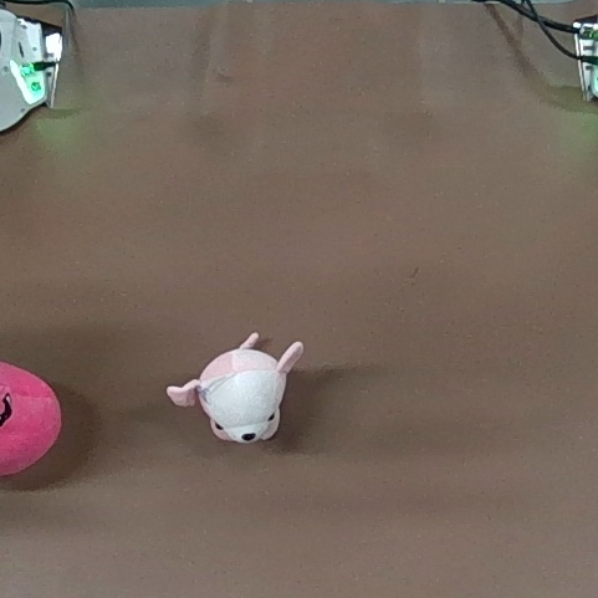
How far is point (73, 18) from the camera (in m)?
1.374
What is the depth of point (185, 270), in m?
1.206
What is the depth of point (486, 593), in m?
1.032
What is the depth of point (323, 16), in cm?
134.9
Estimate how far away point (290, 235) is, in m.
1.220
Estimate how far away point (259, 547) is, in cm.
106.2
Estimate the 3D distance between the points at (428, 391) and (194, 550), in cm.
38.1
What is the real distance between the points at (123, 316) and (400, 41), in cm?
63.7
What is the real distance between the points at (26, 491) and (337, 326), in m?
0.479
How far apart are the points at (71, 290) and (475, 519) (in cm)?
65.9
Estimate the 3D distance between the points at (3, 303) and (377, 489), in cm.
60.2
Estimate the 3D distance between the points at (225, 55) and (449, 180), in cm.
42.3
